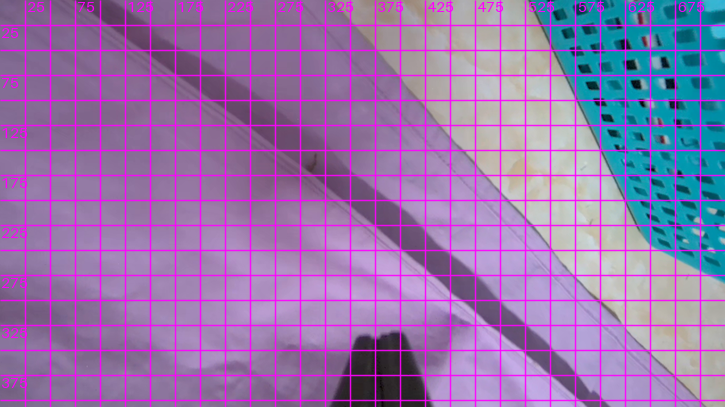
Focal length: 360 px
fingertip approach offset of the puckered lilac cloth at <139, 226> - 3.5 cm
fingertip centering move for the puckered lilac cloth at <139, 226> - left 8.0 cm, up 1.4 cm
